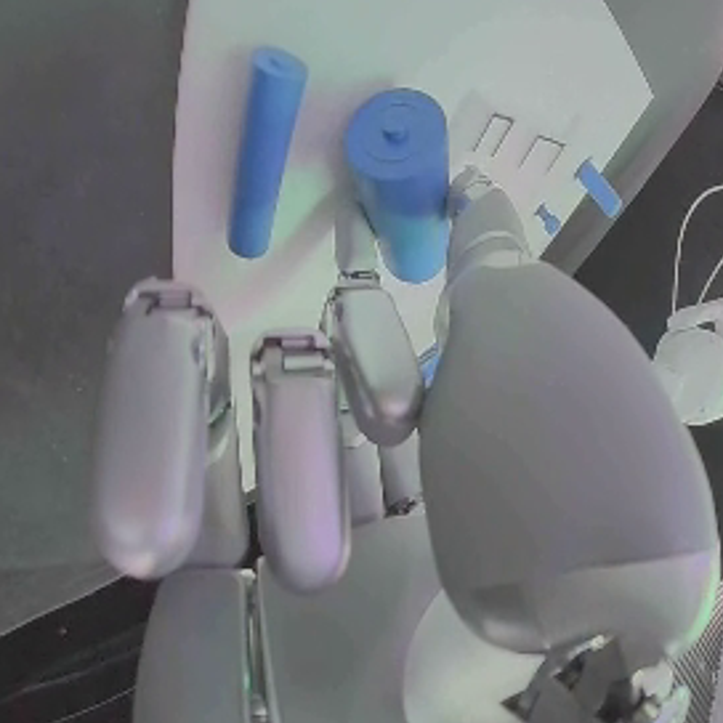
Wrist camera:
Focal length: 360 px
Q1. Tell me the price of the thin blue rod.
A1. Can't tell from the photo.

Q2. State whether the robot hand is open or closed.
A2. The hand is partly closed, with its thumb and a finger around a blue cylinder.

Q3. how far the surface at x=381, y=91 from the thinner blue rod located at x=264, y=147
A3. ~5cm

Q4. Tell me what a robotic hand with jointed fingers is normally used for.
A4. It is normally used for grasping and handling objects.

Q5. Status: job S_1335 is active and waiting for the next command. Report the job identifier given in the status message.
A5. S_1335

